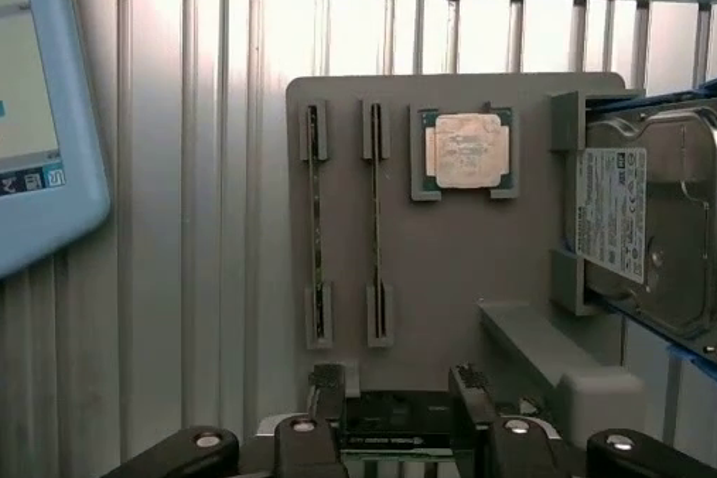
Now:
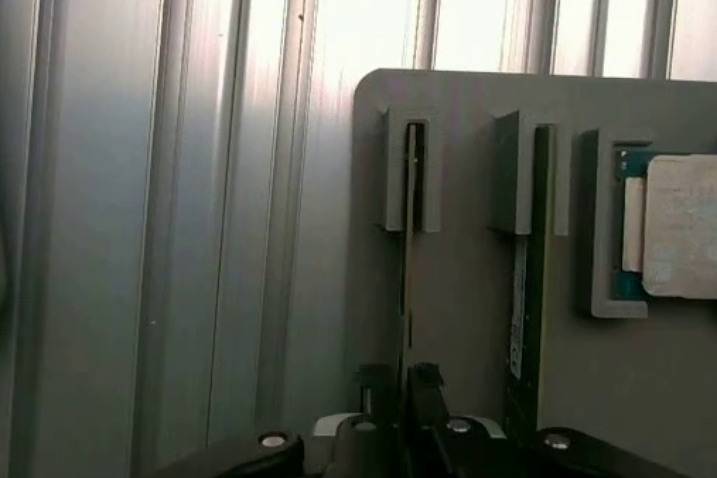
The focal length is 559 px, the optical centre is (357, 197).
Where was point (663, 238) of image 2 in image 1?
[445, 157]
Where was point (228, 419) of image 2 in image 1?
[230, 264]
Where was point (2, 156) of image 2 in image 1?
[103, 132]
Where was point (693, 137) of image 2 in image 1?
[468, 104]
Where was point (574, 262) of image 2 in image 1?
[406, 173]
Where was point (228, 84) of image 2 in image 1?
[219, 87]
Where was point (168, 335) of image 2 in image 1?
[196, 222]
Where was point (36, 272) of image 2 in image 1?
[125, 192]
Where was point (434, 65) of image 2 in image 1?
[329, 71]
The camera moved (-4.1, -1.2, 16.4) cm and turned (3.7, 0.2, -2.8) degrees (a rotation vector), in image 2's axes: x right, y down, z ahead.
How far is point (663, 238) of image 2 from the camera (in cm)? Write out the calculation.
Same point in image 1: (445, 157)
Lens distortion: small
With the camera's turn undone = (445, 157) rotated by (-3.7, -0.2, 2.8) degrees = (444, 197)
Shift in x = 444 - 663 = -219 px
Pixels from centre = 444 - 357 = 87 px
Depth = (focal length * move right - pixels from centre * move ahead) / shift = (559 * (-4.1) - 87 * 16.4) / (-219) = (-2291.9 - 1426.8) / (-219) = -3718.7 / (-219) = 17.0 cm
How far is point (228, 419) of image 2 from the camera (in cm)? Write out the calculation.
Same point in image 1: (230, 264)
Lens distortion: small
With the camera's turn undone = (230, 264) rotated by (-3.7, -0.2, 2.8) degrees = (223, 295)
Shift in y = 295 - 419 = -124 px
Pixels from centre = 295 - 197 = 98 px
Depth = (focal length * move down - pixels from centre * move ahead) / shift = (559 * (-1.2) - 98 * 16.4) / (-124) = (-670.8 - 1607.2) / (-124) = -2278 / (-124) = 18.4 cm
